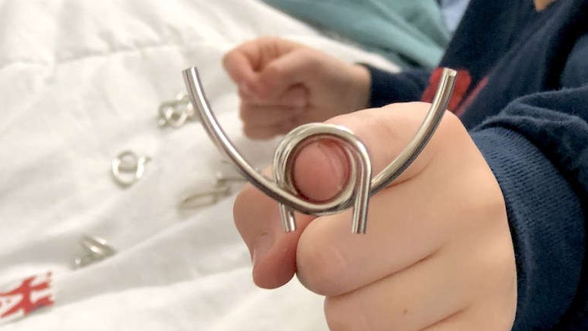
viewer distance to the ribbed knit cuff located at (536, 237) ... 252 mm.
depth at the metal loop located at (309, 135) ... 193 mm.
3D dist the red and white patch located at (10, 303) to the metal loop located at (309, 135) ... 276 mm.
